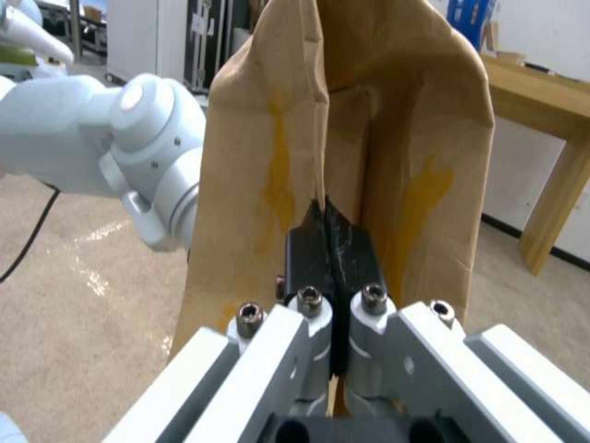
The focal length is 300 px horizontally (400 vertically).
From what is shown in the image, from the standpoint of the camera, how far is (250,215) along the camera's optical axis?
0.162m

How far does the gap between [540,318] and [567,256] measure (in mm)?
951

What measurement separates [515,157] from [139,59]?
10.236 feet

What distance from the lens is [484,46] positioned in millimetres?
1799

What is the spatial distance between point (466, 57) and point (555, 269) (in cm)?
241.0

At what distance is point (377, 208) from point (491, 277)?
69.95 inches

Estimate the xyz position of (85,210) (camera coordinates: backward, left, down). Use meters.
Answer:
(-1.155, 0.820, -0.030)

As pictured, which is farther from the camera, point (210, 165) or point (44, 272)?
point (44, 272)

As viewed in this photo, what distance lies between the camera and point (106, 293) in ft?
2.956

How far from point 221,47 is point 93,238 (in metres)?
2.288

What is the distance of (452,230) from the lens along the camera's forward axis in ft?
0.463

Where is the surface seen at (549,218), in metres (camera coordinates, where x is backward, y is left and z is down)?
(-1.775, -1.516, -0.007)

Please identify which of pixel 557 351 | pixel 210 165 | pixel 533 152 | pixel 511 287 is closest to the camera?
pixel 210 165

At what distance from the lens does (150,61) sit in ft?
8.598

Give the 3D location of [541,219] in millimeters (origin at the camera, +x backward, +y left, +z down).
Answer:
(-1867, -1546, -5)

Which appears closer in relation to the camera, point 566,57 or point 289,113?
point 289,113

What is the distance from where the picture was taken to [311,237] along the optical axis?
12.0 centimetres

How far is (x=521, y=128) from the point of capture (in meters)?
2.039

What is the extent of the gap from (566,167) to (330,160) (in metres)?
2.283

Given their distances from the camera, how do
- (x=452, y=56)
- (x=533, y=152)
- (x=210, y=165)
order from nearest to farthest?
1. (x=452, y=56)
2. (x=210, y=165)
3. (x=533, y=152)

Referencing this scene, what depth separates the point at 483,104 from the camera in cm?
13.4

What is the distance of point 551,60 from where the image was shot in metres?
1.853

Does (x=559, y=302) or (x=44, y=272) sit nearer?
(x=44, y=272)
